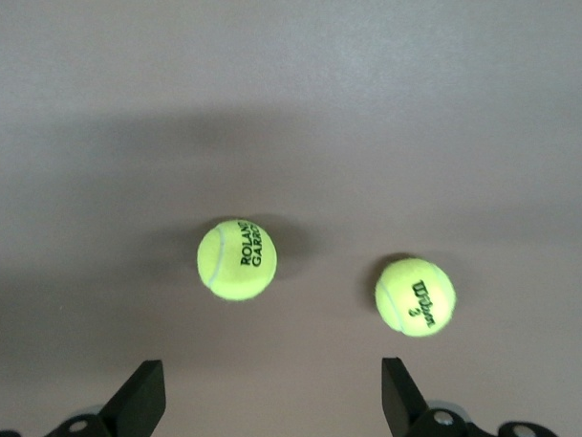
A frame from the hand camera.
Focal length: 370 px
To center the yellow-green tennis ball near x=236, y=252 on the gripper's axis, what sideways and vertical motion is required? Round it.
The gripper should go 4 cm left and 3 cm up.

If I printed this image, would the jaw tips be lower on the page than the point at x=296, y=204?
Yes.

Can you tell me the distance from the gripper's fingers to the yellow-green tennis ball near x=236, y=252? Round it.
I estimate 14 cm.

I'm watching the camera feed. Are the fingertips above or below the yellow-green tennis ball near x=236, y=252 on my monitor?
In the 2D image, the fingertips are below the yellow-green tennis ball near x=236, y=252.

